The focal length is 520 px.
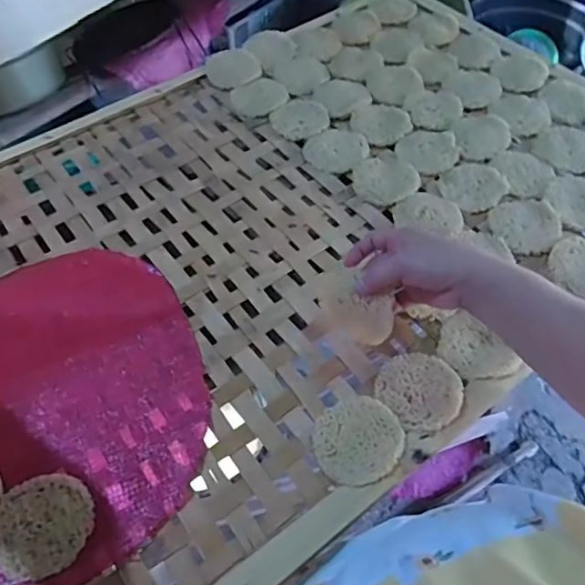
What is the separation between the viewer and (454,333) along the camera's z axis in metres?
0.523

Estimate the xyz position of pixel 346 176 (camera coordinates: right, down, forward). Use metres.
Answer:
(0.066, -0.142, 0.646)

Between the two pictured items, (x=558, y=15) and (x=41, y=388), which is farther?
(x=558, y=15)

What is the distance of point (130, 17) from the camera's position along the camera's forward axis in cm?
157.8

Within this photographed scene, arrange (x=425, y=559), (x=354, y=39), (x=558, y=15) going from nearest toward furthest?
(x=425, y=559) → (x=354, y=39) → (x=558, y=15)

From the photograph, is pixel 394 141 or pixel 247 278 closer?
pixel 247 278

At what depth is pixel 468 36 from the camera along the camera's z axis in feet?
2.633

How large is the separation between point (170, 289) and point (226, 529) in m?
0.251

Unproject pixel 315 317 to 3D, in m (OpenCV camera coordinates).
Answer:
(0.024, 0.026, 0.541)

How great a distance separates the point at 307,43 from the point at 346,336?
0.506 m

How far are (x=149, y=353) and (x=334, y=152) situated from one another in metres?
0.344

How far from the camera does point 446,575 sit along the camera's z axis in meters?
0.278

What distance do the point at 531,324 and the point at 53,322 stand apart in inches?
17.29

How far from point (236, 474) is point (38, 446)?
0.590ft

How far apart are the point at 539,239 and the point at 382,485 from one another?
12.87 inches

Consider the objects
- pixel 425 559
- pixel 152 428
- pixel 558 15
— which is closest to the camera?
pixel 425 559

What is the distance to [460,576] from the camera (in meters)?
0.272

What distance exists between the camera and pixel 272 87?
742mm

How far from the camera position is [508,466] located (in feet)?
4.396

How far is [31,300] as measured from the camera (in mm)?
525

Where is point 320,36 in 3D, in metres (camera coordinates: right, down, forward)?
(0.043, -0.392, 0.810)

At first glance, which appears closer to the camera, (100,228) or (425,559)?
(425,559)

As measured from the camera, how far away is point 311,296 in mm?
556
